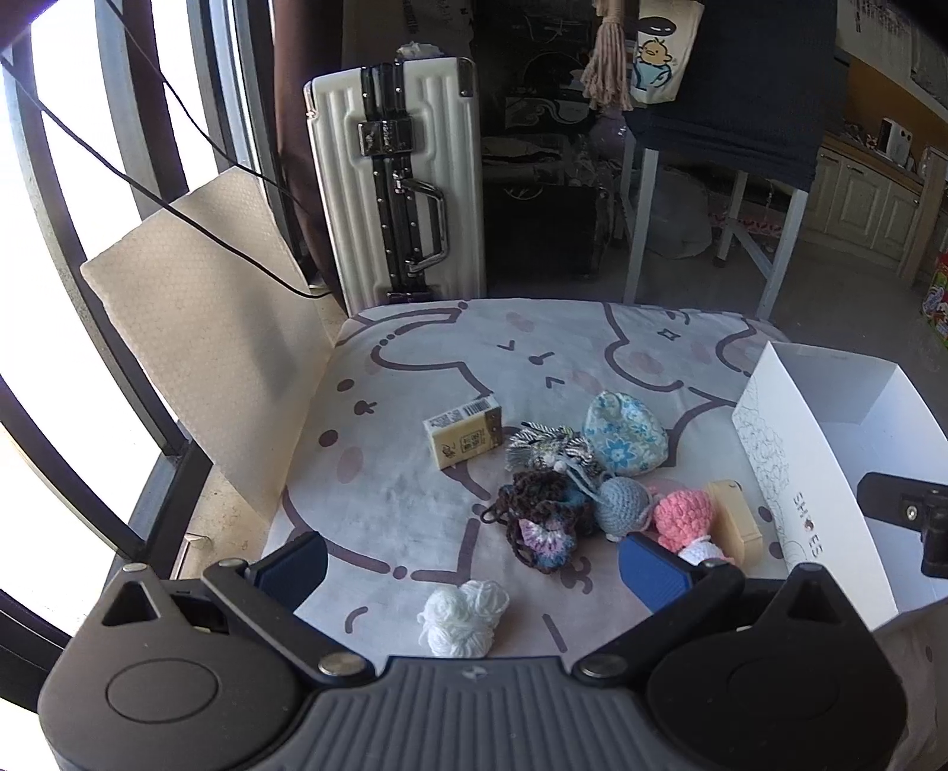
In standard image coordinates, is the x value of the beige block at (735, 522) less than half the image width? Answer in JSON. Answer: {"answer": "no"}
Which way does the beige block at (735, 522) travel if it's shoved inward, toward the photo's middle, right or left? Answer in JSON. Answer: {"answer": "left"}
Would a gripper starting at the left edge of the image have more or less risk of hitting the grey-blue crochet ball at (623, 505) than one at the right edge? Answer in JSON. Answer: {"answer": "less"}
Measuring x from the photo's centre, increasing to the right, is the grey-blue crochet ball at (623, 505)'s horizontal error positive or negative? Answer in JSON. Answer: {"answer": "positive"}
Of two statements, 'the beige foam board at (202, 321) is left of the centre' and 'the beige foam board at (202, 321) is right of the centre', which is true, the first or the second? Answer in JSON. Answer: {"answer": "the first"}
